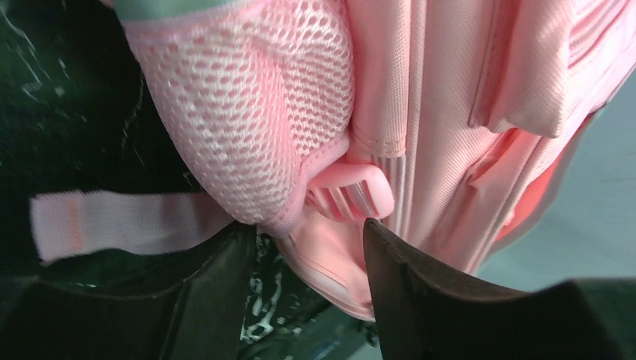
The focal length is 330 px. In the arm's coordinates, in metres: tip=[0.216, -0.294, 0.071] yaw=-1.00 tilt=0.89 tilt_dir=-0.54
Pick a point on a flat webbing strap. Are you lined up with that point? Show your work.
Flat webbing strap: at (113, 226)
Spot straight below the gripper: (304, 220)
Offset right in the image ≈ -0.063 m
Offset up in the image ≈ 0.004 m
Image right, in the arm's axes = (cos(yaw), sin(yaw)) = (cos(-1.00), sin(-1.00)) = (0.540, -0.841)
Image up, in the arm's axes = (-sin(yaw), cos(yaw)) = (0.841, 0.540)
Move = offset right × image right + offset up × image up = -0.063 × (0.540, -0.841) + 0.004 × (0.841, 0.540) = (-0.031, 0.055) m
Target = tip + move = (0.216, -0.294) + (-0.031, 0.055) = (0.185, -0.239) m
Distance to move = √((-0.031)² + 0.055²) = 0.063 m
Lined up (within 0.02 m)? 0.063 ≥ 0.02, so no
